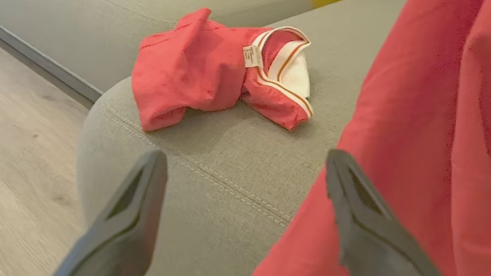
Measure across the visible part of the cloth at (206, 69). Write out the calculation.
Actual span ≈ 20.9 cm
Endpoints: (132, 70), (306, 69)
Span in the image = √((306 - 132)² + (70 - 69)²) = 174 px
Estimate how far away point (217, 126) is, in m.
0.456
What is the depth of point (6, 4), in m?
1.173
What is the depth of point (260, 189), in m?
0.398
